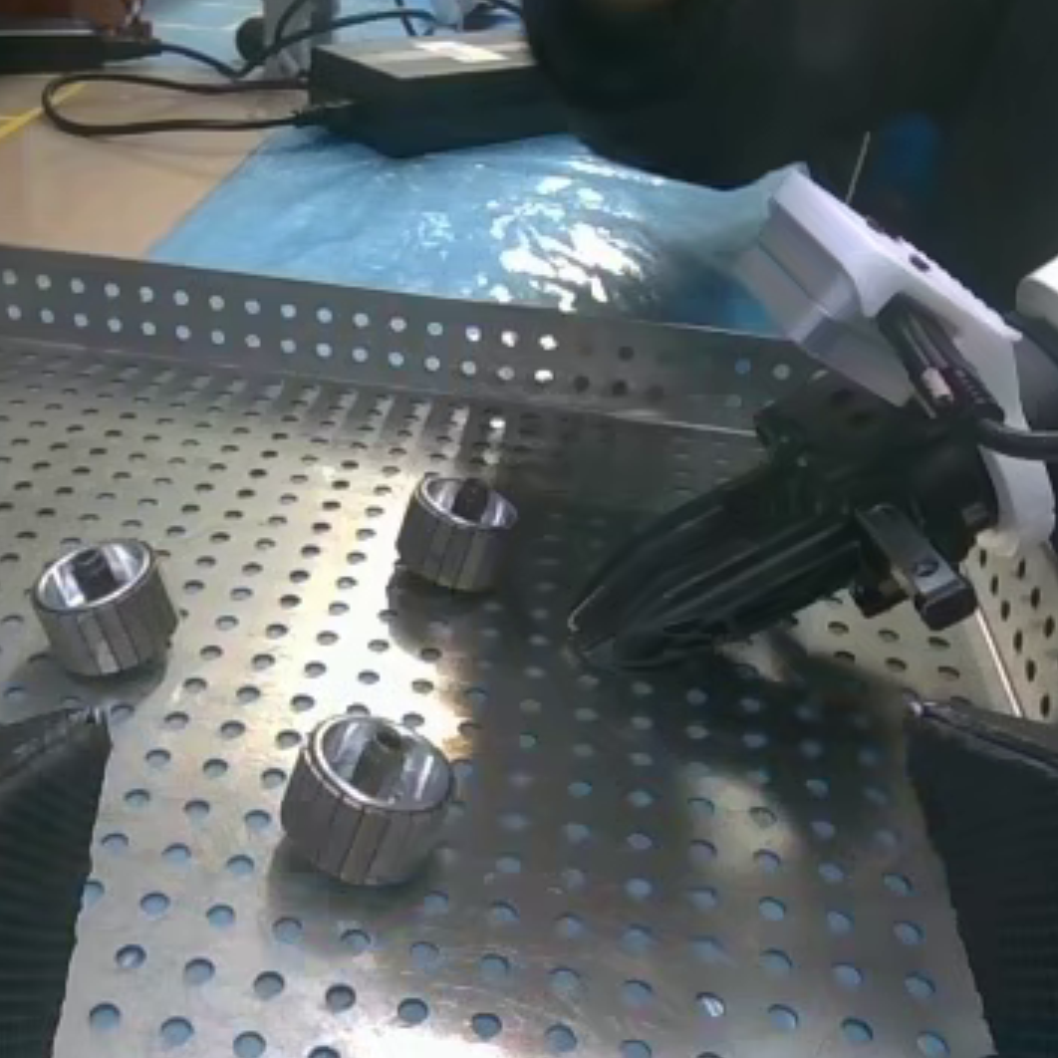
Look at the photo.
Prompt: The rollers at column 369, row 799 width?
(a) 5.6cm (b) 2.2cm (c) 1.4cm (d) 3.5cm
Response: (d) 3.5cm

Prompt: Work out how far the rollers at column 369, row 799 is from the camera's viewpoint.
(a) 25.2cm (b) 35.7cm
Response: (a) 25.2cm

